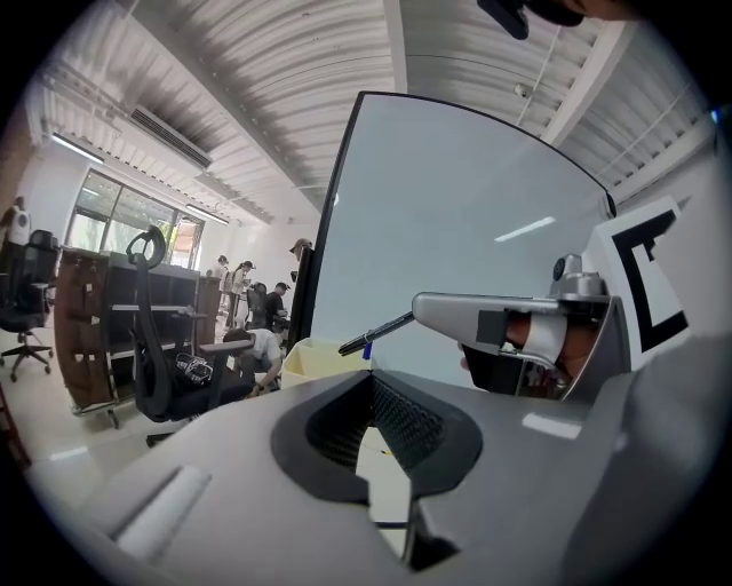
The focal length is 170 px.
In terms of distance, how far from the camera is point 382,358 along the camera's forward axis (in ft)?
0.977

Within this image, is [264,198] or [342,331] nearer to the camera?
[342,331]

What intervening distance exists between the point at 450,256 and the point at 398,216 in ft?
0.414

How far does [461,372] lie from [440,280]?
0.178 metres

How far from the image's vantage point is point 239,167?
2.093 metres

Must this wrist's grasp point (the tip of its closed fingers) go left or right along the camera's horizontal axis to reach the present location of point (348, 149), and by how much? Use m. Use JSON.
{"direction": "left", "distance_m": 0.053}

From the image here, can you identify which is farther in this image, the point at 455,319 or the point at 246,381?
the point at 246,381

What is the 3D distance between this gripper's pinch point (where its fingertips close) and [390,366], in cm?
20.6

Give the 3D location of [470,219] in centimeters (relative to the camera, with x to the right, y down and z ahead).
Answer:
(21.4, -14.8, 31.0)

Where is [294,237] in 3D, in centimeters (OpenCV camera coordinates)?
(-144.8, -106.5, 321.6)

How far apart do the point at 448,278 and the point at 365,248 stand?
16.6 centimetres

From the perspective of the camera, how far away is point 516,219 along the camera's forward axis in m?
0.304

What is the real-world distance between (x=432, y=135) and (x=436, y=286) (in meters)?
0.394

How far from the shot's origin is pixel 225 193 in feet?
8.568

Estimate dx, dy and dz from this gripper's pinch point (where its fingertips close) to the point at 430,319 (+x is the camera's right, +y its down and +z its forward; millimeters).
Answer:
(38, -32, 9)

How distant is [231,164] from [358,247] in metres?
3.362

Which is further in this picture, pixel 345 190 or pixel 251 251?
pixel 251 251

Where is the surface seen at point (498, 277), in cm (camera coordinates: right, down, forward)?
(26.1, -2.6, 29.5)

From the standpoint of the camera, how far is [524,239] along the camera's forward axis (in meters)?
0.298

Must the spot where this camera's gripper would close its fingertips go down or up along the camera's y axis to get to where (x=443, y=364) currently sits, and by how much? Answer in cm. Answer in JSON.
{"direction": "down", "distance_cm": 8.2}

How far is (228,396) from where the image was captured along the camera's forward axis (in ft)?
1.987

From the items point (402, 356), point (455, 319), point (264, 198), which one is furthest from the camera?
point (264, 198)

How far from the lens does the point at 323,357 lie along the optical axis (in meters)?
0.254

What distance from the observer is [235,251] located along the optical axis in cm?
323.4

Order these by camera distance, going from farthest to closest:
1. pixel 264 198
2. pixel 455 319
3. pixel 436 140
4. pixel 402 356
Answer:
pixel 264 198 → pixel 436 140 → pixel 402 356 → pixel 455 319

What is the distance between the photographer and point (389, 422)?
0.082 metres

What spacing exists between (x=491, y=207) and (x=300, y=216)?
11.874 feet
